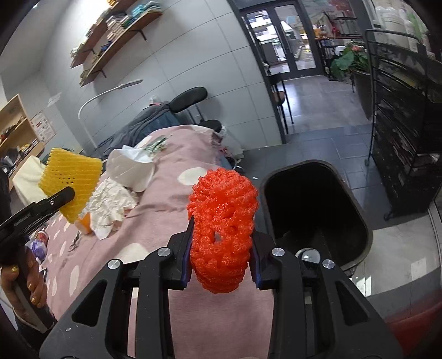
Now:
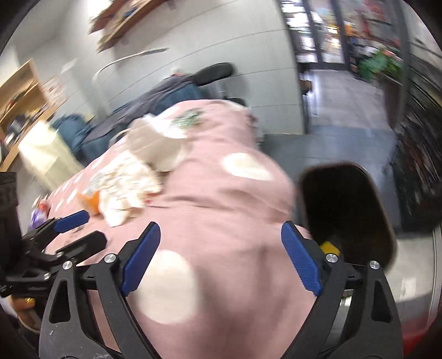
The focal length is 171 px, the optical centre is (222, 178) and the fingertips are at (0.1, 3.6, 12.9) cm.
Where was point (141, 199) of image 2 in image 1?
[121, 214]
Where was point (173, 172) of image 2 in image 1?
[145, 191]
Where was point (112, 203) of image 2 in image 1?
[100, 221]
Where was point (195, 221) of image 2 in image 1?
[155, 221]
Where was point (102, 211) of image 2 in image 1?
[93, 228]
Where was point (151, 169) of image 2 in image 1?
[130, 191]
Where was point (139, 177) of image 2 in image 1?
[119, 197]
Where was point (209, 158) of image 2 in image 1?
[169, 174]
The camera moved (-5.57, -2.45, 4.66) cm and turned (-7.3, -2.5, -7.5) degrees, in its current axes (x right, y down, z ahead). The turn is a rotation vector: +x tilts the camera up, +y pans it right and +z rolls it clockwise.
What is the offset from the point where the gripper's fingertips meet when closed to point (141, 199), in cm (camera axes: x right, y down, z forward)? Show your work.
In image 1: (121, 214)
Lens distortion: too large to triangulate
Depth by eye ≈ 23.7 cm
Right of the camera ≈ -12.3 cm
Down from the camera ≈ 3.1 cm
From the fingertips = (right, down, depth) − fingertips = (-12.3, 3.1, 23.7) − (0.1, 3.6, 12.9) = (-12.4, -0.5, 10.8) cm
Would the fingertips close on that exact spot? no
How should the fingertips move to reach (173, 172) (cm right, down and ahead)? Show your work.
In image 1: (145, 191)
Lens distortion: too large to triangulate
Depth by eye ≈ 26.3 cm
Right of the camera ≈ -7.7 cm
Down from the camera ≈ -1.0 cm
From the fingertips = (right, down, depth) − fingertips = (-7.7, -1.0, 26.3) − (0.1, 3.6, 12.9) = (-7.8, -4.6, 13.4) cm
Would the fingertips close on that exact spot? no
